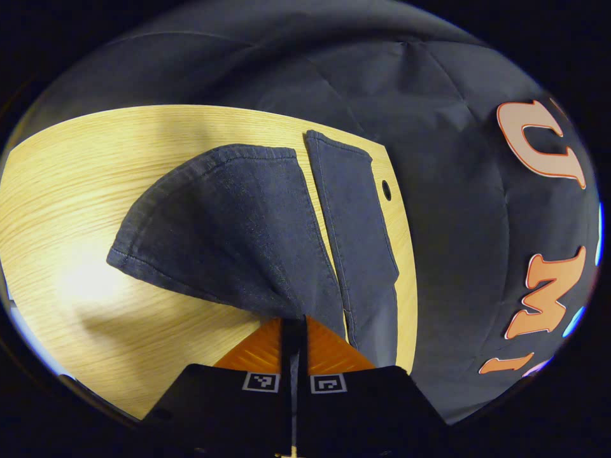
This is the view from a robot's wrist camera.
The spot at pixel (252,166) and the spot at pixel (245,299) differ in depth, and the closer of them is the spot at pixel (245,299).
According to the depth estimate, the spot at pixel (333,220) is 11.3 inches from the camera.
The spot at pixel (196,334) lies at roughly 4.9 inches from the camera.
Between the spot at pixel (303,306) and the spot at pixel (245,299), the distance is 3.0 inches.
